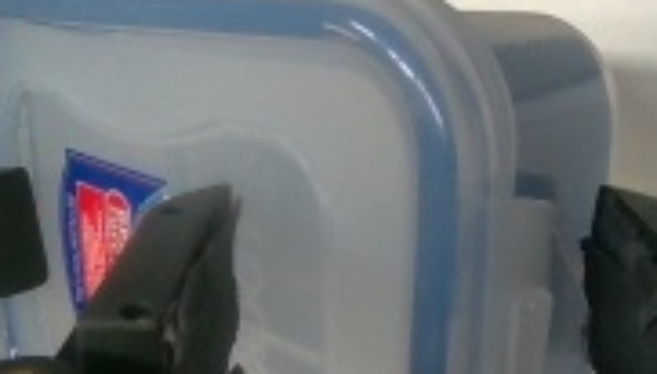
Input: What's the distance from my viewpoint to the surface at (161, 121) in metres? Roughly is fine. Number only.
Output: 0.12
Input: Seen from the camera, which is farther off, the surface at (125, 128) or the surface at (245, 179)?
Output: surface at (125, 128)
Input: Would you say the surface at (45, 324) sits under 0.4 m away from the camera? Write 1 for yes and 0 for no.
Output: 1
